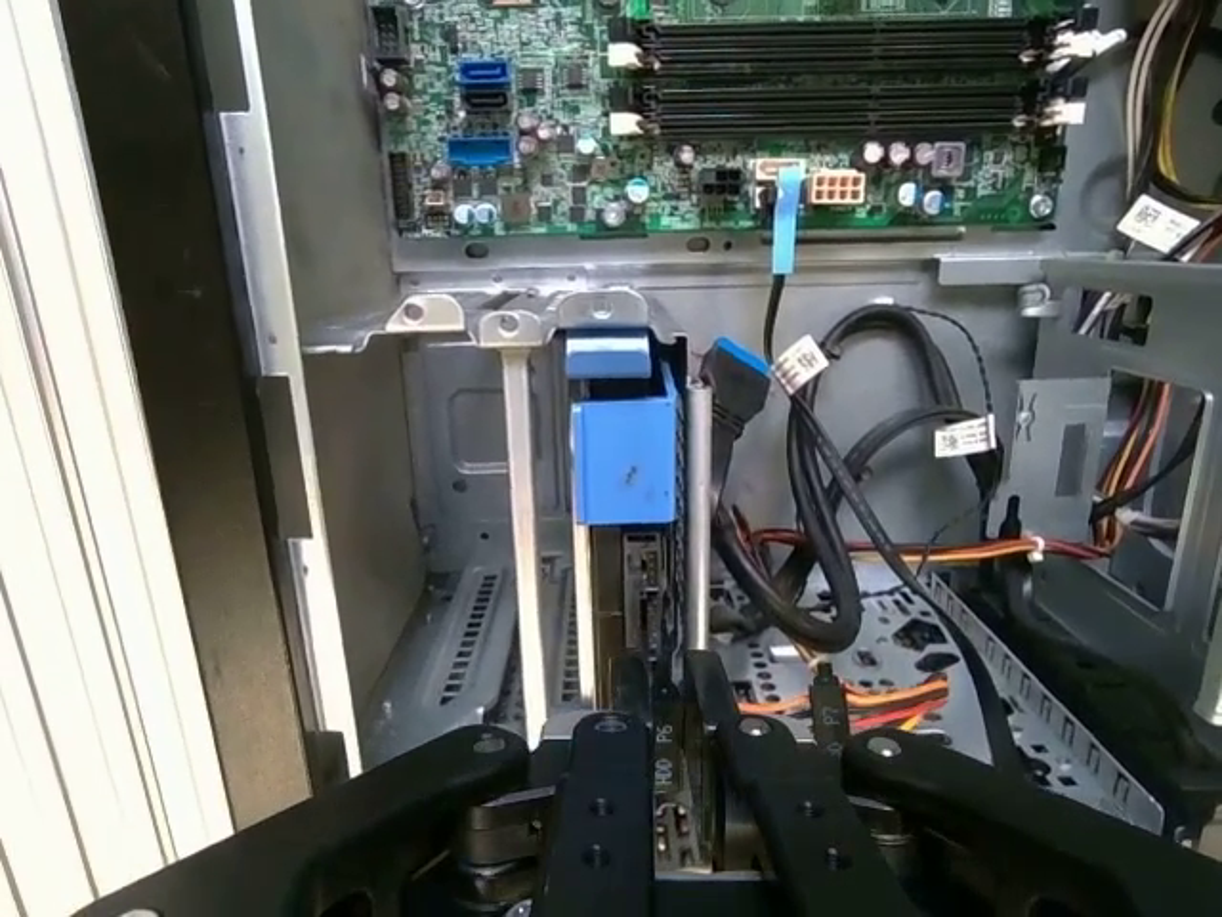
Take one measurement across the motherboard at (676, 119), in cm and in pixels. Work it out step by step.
Physical size ≈ 24.0 cm
Opposite edges: (380, 119), (1077, 119)
Apparent size = 1077 - 380 = 697 px
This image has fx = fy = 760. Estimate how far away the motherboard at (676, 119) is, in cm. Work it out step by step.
Distance = focal length * physical size / apparent size = 760 * 24.0 / 697 = 26.2 cm
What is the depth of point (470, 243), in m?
0.29
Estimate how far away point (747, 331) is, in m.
0.30
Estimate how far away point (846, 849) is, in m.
0.08
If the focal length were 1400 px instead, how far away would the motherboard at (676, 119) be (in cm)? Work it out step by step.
Distance = focal length * physical size / apparent size = 1400 * 24.0 / 697 = 48.2 cm
